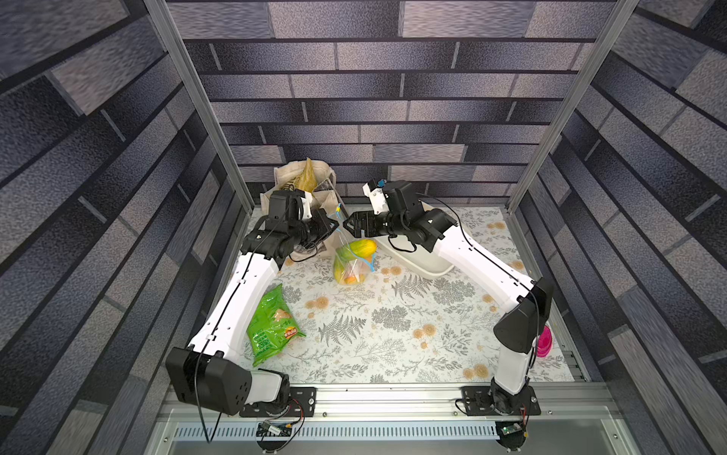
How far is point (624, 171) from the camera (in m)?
0.717
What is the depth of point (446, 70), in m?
0.852
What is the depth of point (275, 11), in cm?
73.1
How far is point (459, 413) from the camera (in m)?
0.731
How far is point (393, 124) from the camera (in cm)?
98.7
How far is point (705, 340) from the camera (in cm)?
54.9
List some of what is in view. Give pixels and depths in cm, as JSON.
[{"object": "aluminium front rail", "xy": [578, 419], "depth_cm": 76.3}]
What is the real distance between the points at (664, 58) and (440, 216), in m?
0.637
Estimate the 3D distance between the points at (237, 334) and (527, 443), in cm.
77.4
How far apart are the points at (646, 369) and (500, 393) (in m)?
0.362
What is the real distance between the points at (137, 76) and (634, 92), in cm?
122.8
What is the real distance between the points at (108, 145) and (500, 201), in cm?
135.1
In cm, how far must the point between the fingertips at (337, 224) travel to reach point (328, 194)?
14.0
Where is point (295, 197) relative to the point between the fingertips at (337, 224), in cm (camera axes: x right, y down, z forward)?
-6.8, -5.2, -18.2
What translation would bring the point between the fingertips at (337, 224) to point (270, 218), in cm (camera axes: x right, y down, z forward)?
-11.7, -0.7, -19.5
